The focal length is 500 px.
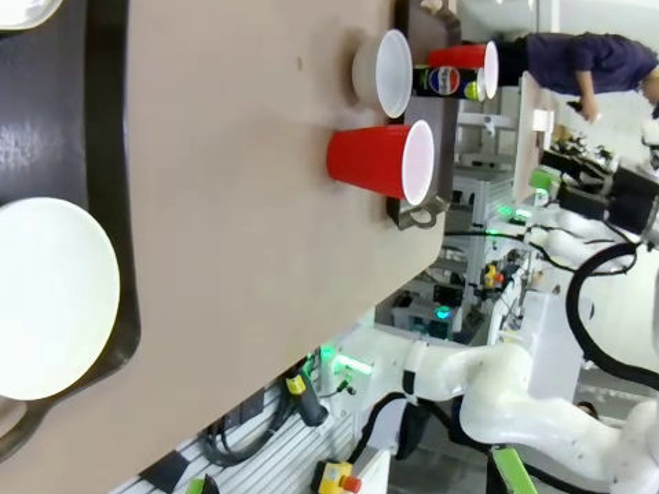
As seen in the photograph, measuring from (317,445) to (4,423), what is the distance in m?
1.136

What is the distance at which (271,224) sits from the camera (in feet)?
2.006

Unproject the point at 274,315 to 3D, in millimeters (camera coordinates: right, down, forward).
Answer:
(-74, 92, 663)

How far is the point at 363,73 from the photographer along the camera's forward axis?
0.682 m

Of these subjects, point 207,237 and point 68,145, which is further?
point 207,237

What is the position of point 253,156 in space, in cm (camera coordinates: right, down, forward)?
(-8.4, -10.2, 55.0)

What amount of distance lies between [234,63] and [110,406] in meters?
0.356

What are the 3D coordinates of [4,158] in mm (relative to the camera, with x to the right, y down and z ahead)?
(-206, -60, 269)

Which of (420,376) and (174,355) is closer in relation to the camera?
(174,355)

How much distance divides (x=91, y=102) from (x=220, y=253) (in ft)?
0.806

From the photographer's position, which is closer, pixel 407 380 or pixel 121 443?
pixel 121 443

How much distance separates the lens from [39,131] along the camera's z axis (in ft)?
0.953

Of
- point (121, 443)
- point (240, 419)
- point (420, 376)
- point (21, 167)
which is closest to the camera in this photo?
point (21, 167)

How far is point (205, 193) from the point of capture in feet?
1.593

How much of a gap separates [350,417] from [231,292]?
42.72 inches

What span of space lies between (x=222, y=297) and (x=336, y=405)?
96.9 cm

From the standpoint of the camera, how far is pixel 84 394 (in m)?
0.376

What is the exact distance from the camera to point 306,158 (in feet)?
2.167

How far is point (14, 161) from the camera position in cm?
27.7

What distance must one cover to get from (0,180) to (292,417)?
1027 mm

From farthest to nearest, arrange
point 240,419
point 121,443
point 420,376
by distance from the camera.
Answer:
point 420,376 > point 240,419 > point 121,443

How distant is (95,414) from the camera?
0.394 metres

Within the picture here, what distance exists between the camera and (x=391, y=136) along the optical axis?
616 mm
